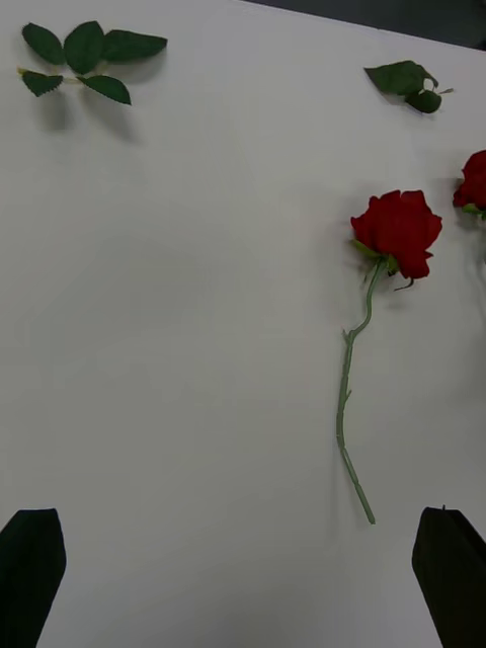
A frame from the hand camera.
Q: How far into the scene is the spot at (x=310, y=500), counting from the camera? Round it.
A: 34cm
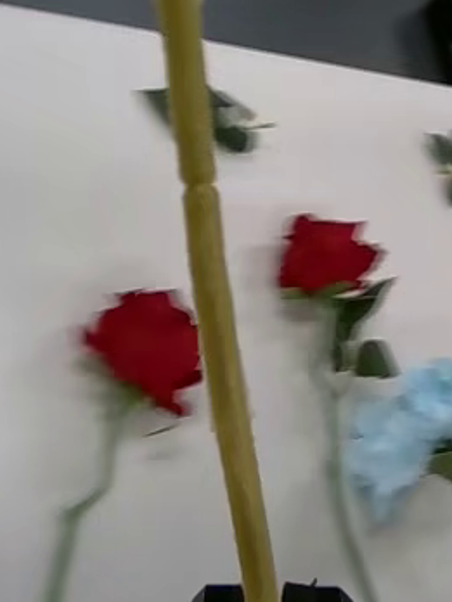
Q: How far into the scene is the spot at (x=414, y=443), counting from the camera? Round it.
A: 48cm
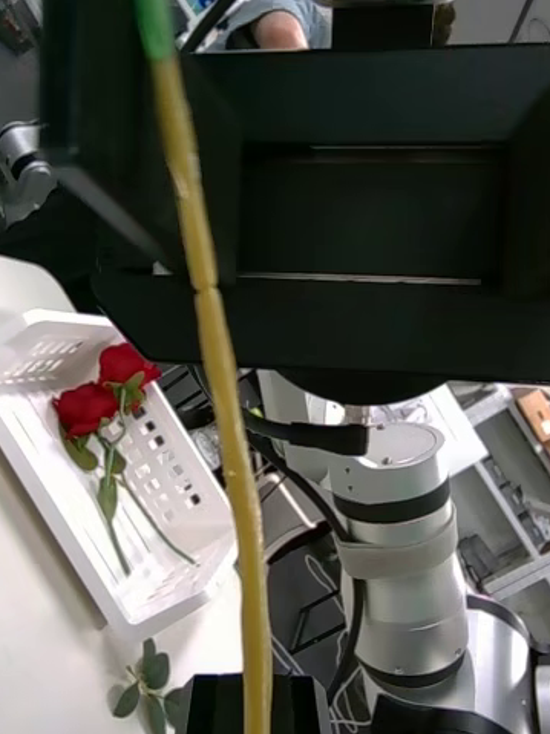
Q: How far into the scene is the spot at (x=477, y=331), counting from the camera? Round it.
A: 12cm
